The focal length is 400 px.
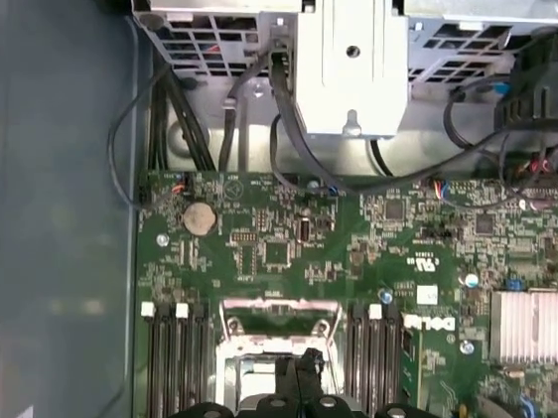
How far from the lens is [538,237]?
254mm

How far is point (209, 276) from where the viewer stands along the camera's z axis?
250 millimetres

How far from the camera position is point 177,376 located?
9.68 inches

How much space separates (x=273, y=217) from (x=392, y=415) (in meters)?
0.161

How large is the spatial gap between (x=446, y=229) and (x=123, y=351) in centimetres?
21.3

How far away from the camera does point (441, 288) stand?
0.828 ft

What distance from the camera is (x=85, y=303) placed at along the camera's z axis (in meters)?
0.188

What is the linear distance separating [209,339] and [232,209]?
3.27 inches

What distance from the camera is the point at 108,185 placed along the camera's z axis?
0.695 ft

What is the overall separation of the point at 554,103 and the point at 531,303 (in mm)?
129

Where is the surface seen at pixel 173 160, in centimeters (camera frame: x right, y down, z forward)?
(-7.2, -3.3, 26.7)

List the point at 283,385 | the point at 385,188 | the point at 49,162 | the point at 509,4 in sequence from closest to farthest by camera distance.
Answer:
the point at 283,385 → the point at 49,162 → the point at 509,4 → the point at 385,188

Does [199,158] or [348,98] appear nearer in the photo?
[348,98]

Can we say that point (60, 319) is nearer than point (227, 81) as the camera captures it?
Yes

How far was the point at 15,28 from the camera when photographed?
0.131 metres

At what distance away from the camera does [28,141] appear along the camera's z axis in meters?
0.140

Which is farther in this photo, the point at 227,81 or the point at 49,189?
the point at 227,81

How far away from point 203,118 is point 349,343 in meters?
0.176

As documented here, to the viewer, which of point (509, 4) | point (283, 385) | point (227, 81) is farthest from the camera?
point (227, 81)

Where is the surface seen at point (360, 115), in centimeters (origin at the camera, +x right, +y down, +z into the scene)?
(3.5, -4.0, 17.0)

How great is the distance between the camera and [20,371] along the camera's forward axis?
13.9cm

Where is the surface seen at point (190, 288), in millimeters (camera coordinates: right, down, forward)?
(-57, 50, 249)

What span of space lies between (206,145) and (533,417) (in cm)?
26.8
